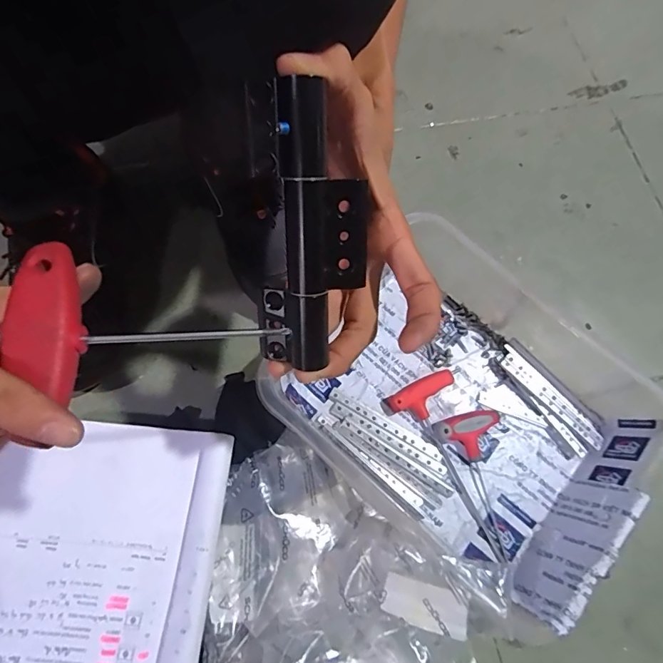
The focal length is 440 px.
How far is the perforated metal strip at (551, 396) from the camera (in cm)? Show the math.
Edge pixels: (504, 348), (603, 442)
Actual size ≈ 15.4 cm
Size in pixels = √((603 − 504)² + (442 − 348)²) = 137 px
Distance = focal length × actual size ÷ size in pixels = 440 × 15.4 ÷ 137 = 49.5 cm
